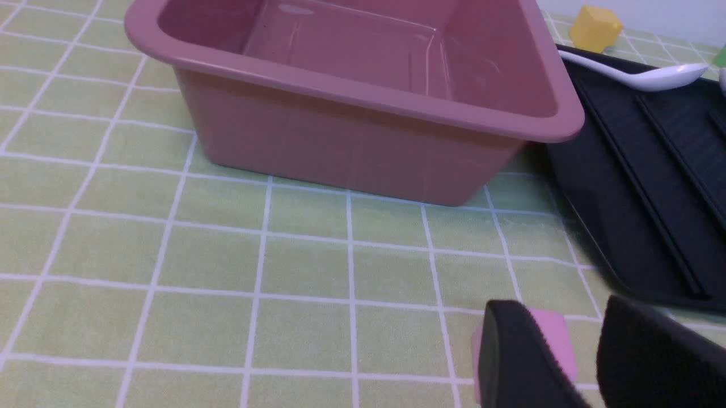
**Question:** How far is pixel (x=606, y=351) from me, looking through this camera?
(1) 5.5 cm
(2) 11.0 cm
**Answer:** 2

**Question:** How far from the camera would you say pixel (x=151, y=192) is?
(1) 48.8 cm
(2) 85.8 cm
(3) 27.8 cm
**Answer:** 3

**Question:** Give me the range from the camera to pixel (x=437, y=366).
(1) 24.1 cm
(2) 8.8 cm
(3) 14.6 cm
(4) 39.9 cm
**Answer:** 1

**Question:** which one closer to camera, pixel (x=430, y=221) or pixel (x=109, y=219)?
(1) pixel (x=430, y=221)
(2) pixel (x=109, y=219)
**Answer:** 2

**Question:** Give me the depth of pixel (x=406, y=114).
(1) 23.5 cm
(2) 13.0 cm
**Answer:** 1

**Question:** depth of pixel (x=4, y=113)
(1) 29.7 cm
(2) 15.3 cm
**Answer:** 1

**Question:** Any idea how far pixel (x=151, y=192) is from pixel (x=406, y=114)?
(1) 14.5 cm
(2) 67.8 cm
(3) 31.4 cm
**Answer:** 1

